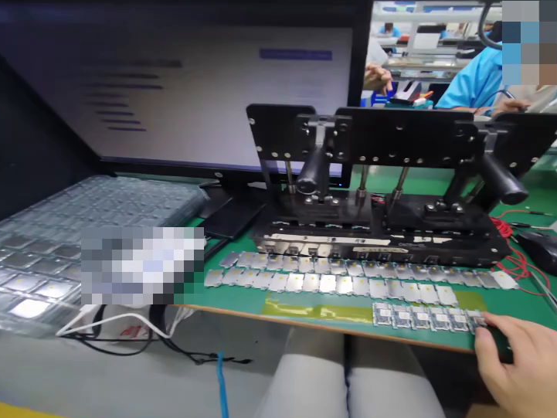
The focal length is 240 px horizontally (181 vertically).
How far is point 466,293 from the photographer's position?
25.9cm

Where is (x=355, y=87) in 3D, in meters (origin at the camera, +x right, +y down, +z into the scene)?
(0.092, -0.187, 0.297)

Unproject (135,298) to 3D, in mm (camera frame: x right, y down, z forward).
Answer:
(-195, 168, 365)

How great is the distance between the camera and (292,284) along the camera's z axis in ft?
1.034

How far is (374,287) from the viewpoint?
28.9cm

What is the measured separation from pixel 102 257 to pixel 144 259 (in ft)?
0.142

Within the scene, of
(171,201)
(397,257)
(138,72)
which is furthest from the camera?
(171,201)

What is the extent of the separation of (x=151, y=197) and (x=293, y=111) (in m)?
0.334

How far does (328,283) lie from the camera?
0.306m

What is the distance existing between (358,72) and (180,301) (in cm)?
47.1

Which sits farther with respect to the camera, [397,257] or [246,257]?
[246,257]

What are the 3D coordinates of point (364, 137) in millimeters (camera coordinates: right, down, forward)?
(99, -108, 281)

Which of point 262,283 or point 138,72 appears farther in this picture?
point 138,72

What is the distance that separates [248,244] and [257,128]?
8.50 inches

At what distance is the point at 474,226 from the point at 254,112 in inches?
13.04

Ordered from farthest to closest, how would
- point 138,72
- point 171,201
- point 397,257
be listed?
point 171,201
point 138,72
point 397,257

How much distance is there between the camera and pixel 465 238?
0.283m

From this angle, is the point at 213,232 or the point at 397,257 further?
the point at 213,232

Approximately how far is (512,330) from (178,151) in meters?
0.537

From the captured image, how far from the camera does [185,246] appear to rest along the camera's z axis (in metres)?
0.412

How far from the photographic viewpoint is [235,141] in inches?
15.29

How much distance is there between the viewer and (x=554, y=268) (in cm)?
26.0

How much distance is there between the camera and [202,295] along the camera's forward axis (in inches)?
15.99
